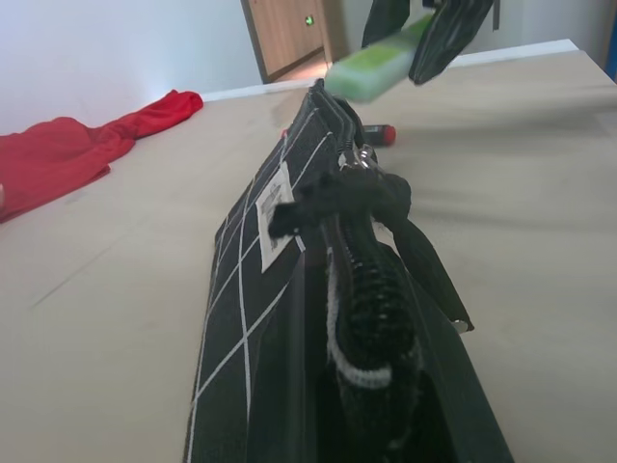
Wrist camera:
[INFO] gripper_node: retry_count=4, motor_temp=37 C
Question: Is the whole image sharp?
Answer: No, the image is soft, with blur on the nearest parts and on the green object.

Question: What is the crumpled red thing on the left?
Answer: A red cloth

Question: What depth would a depth sensor at the camera report for the red marker located at <380, 132>?
Answer: In camera coordinates, the red marker located at <380, 132> has a depth of 340 mm.

Question: If I'm looking through this camera, how far away is the surface at <546, 422>?
Answer: The surface at <546, 422> sits 118 mm from the camera.

Question: farther from camera: the surface at <183, 388> or the surface at <178, 265>?
Answer: Of the surface at <183, 388> and the surface at <178, 265>, the one with the larger depth is the surface at <178, 265>.

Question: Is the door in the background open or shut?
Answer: Open

Question: distance from the surface at <465, 18> to the red marker located at <380, 132>?
Answer: The direct distance between the surface at <465, 18> and the red marker located at <380, 132> works out to 160 mm.

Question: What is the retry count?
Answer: The retry count is 4.

